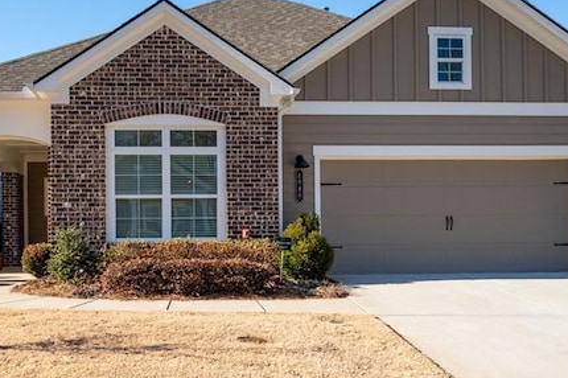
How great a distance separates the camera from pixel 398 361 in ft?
20.0

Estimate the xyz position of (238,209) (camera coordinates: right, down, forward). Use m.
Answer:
(-0.85, 0.38, 11.61)

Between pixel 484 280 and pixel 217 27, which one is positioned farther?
pixel 217 27

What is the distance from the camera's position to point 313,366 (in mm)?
5800

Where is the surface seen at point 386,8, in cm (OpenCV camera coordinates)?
(205, -362, 1260)

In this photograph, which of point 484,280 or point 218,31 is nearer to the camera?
point 484,280

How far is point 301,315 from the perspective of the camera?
833 centimetres

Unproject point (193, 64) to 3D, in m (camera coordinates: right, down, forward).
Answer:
(-1.70, -2.34, 11.64)

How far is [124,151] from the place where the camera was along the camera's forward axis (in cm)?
1154

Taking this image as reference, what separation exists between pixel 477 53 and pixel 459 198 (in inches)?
119

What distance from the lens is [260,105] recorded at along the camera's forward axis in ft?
38.5

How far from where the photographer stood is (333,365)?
5877 mm

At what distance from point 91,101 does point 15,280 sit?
3725mm

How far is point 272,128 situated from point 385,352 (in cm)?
615

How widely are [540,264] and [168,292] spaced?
26.2 ft

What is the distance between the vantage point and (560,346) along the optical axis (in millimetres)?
7052

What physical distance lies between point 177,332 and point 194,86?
581cm

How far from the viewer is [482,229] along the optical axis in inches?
515

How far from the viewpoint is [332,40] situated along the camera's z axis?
12.4m

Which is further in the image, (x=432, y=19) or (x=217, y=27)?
(x=217, y=27)

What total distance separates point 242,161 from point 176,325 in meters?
4.77
